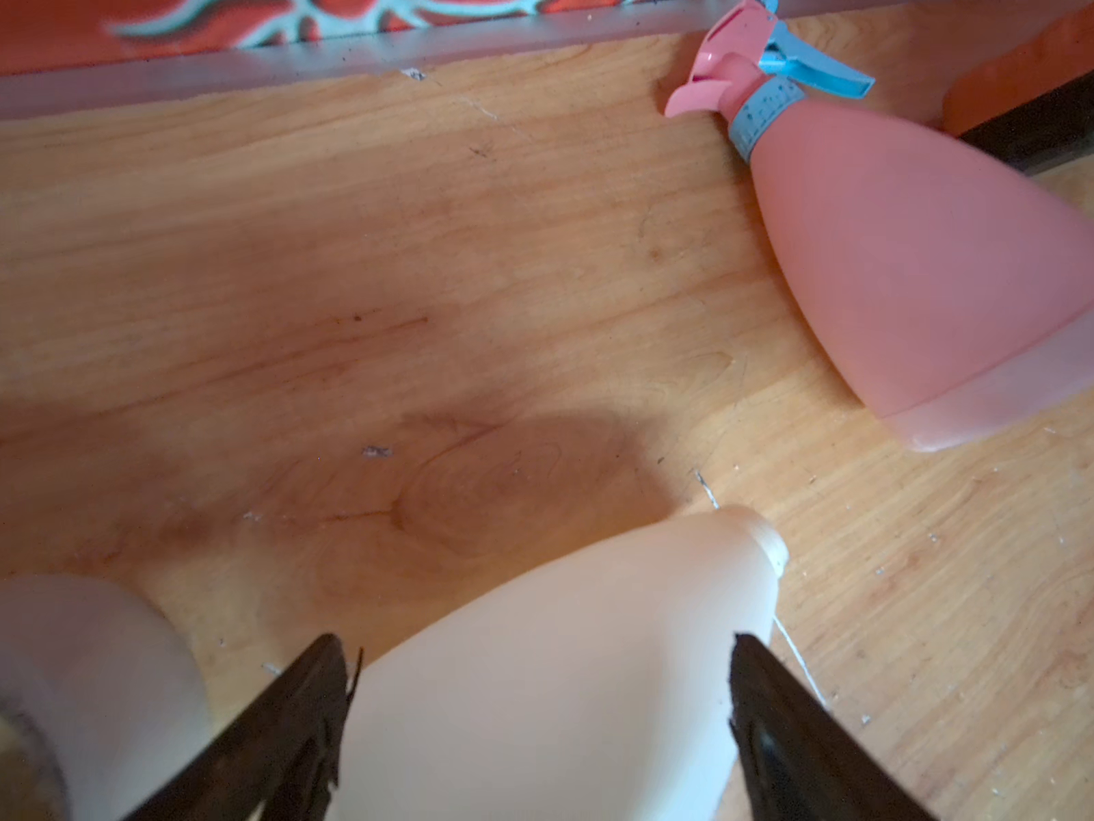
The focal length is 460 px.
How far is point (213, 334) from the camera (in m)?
0.149
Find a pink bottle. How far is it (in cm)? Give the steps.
Location: (932, 269)
Edge pixels: (673, 93), (1077, 389)
Span in the image = √((1077 - 673)² + (389 - 93)²) = 501 px
Physical span ≈ 17.6 cm
Depth = focal length · physical span / span in the image = 460 · 17.6 / 501 = 16.2 cm
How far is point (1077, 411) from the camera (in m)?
0.256
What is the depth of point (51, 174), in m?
0.145
